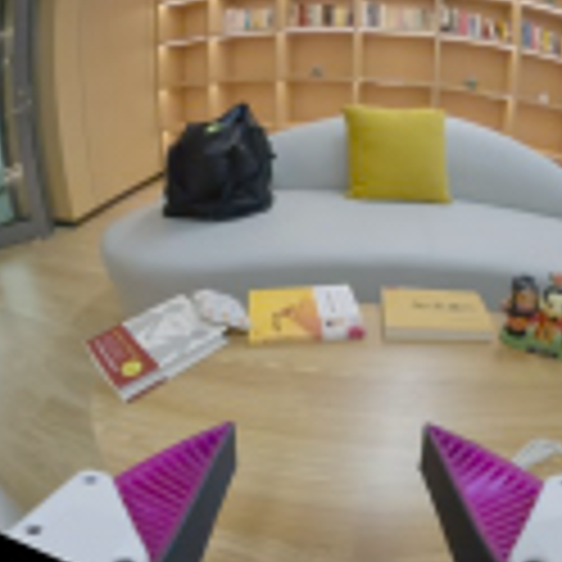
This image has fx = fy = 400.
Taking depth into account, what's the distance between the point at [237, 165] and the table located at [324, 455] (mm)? Approximately 965 mm.
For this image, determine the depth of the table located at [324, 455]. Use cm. Approximately 47.1 cm.
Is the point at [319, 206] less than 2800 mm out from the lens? Yes.
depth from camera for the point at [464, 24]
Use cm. Approximately 213.7 cm.
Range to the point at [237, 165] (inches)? Approximately 47.8 in.
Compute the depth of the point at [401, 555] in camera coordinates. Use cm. Approximately 33.8 cm.
